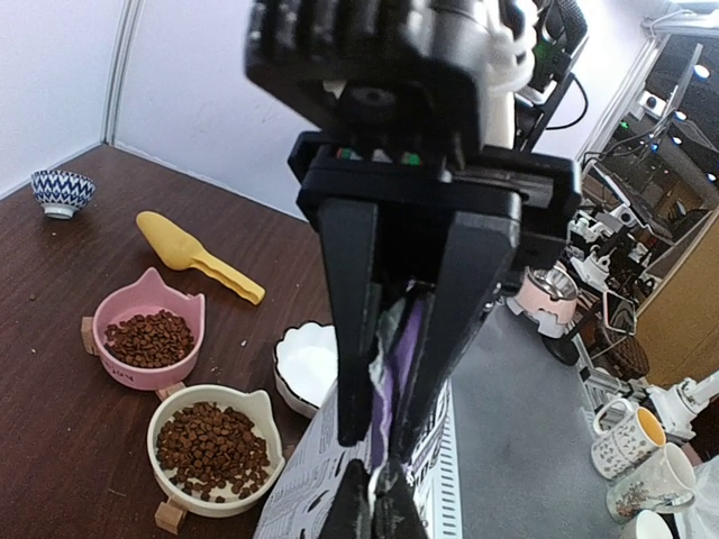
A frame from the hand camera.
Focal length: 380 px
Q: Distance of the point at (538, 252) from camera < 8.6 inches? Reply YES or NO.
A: YES.
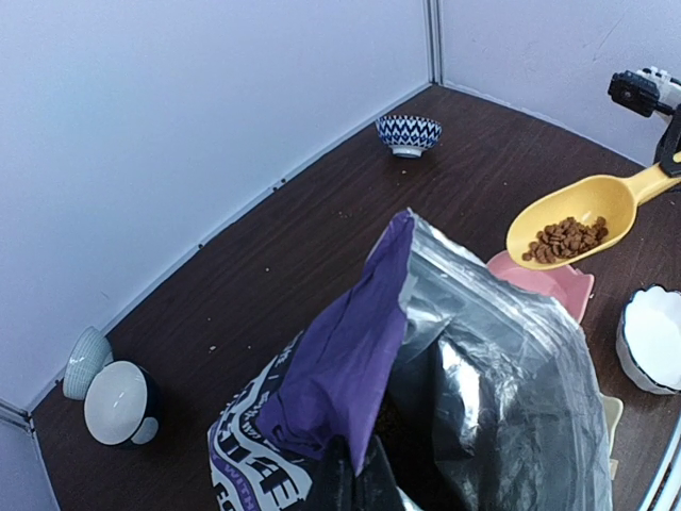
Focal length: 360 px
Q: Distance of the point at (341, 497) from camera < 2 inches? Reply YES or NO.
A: NO.
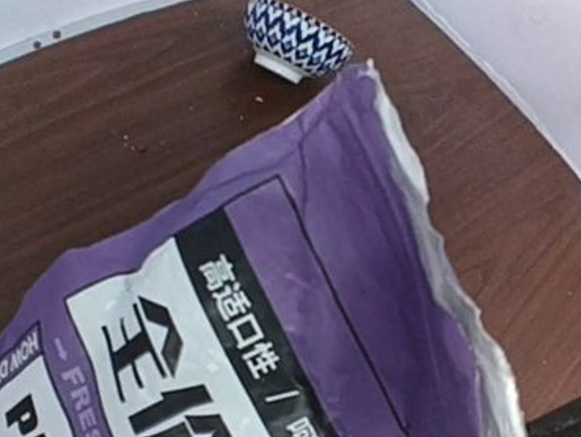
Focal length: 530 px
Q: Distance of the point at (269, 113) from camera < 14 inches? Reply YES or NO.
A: NO.
